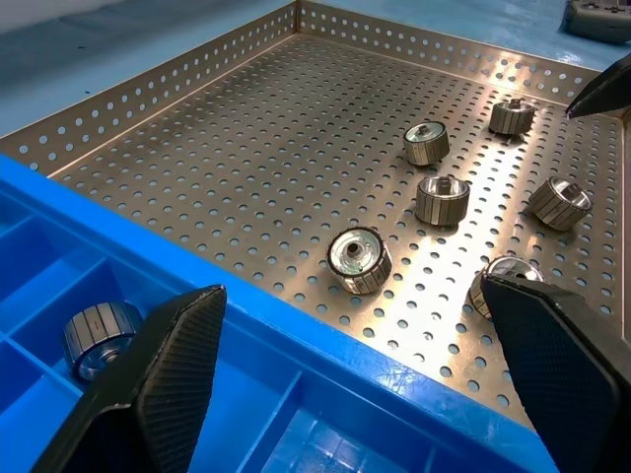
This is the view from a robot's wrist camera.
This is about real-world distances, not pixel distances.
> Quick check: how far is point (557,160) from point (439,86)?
about 15.2cm
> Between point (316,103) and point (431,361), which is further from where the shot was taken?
point (316,103)
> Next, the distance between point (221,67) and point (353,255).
about 29.3cm
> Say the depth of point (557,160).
about 33.7cm
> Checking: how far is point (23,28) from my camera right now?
about 47.2cm
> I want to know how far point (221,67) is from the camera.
about 40.9cm
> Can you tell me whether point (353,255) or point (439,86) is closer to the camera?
point (353,255)
